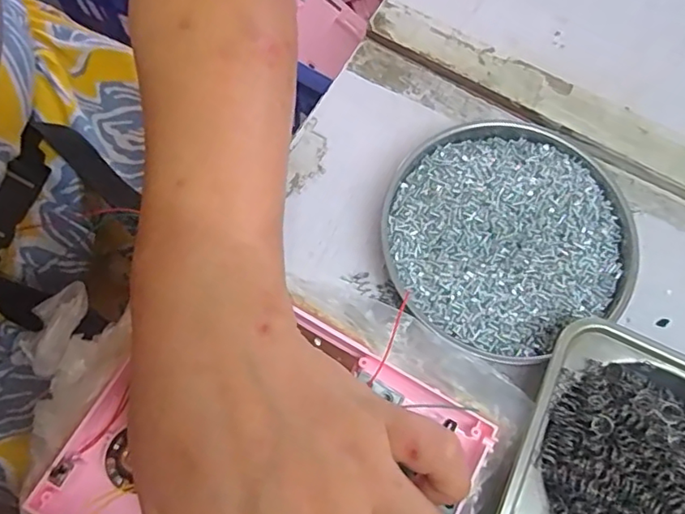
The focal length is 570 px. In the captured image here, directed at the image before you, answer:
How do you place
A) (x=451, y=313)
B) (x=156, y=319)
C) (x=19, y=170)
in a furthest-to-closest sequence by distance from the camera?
(x=19, y=170), (x=451, y=313), (x=156, y=319)

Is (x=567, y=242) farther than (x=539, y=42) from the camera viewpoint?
No

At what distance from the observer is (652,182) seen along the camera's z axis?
13.49 inches

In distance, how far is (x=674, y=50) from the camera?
36.6 cm

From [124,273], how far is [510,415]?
290 mm

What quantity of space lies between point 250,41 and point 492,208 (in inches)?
6.09

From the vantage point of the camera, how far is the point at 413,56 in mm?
365

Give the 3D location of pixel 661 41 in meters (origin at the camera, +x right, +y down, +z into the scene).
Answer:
(0.204, -0.138, 0.366)

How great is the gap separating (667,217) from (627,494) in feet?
0.56

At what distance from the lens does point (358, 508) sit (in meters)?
0.18

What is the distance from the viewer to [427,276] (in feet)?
1.00

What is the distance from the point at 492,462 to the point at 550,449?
0.03 m

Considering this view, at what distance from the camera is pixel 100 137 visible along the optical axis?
403mm

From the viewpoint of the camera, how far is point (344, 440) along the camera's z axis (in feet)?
0.63

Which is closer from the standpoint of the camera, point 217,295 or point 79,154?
point 217,295

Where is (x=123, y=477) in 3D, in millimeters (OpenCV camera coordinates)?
(-95, 96, 249)

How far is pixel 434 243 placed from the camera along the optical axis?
312mm

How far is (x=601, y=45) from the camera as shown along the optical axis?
0.37 meters

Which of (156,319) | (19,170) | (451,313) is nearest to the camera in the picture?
(156,319)

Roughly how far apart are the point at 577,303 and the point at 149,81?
0.778 feet

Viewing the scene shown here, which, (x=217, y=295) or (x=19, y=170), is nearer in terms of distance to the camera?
(x=217, y=295)

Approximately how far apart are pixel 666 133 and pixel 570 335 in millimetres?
160

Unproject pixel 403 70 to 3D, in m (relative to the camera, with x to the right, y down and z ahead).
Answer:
(0.039, -0.119, 0.366)
